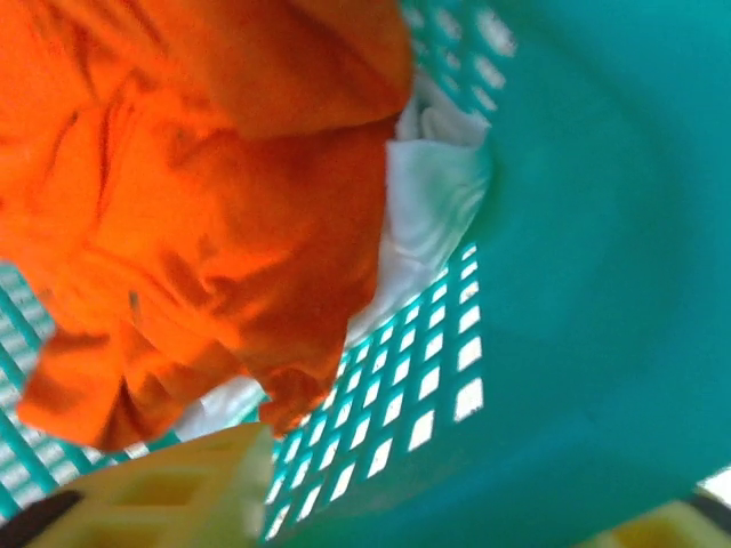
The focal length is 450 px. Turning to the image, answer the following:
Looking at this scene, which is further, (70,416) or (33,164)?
(70,416)

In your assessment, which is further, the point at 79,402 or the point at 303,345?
the point at 79,402

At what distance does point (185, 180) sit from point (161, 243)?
0.023 metres

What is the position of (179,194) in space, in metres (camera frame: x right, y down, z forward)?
(-0.053, -0.024, 0.125)

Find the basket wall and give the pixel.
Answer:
(594,228)

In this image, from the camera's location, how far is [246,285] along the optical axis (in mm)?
129

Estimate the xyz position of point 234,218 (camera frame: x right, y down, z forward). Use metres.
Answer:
(-0.037, -0.017, 0.123)

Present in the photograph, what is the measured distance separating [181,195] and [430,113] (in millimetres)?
76

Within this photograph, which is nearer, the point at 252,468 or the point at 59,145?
the point at 252,468

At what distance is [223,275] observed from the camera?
130 millimetres

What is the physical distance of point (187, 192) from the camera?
12.4 cm

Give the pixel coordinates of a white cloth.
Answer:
(428, 194)

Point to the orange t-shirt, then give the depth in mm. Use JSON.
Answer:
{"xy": [195, 206], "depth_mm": 125}

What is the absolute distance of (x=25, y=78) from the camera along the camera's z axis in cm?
11.2

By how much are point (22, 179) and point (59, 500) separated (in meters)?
0.111

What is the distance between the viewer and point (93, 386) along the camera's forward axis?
168 mm

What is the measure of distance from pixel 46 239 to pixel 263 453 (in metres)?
0.113

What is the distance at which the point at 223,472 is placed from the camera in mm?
69

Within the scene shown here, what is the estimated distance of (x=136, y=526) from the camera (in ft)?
0.188

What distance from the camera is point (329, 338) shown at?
136 mm
